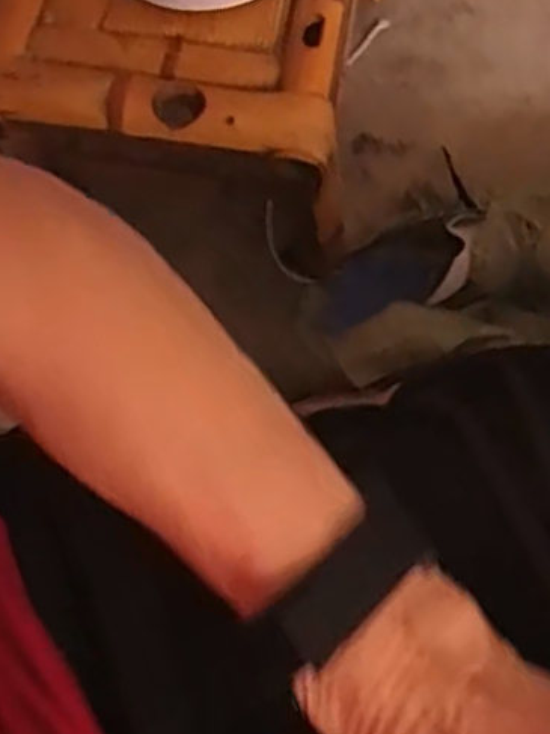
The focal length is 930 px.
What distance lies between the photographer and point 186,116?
2.110 feet

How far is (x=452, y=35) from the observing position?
94.6 centimetres

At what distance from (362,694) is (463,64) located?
2.567 feet

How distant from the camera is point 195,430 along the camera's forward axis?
295 mm

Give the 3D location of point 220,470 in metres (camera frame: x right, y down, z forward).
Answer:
(-0.015, 0.029, 0.292)

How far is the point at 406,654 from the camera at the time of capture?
0.944 feet

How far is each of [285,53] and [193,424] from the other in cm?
43.4

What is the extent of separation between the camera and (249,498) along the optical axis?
290 mm

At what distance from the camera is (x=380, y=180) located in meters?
0.90

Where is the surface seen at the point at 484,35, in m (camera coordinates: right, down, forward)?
(0.224, -0.356, 0.945)

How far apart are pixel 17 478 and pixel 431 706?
9.32 inches

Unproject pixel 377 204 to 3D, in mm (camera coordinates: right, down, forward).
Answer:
(99, -159, 895)

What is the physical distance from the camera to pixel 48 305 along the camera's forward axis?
0.933 ft

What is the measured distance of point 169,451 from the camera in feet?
0.97

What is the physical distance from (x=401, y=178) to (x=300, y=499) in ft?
2.15

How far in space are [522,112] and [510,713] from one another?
72.7 cm

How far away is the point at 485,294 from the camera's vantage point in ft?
2.62
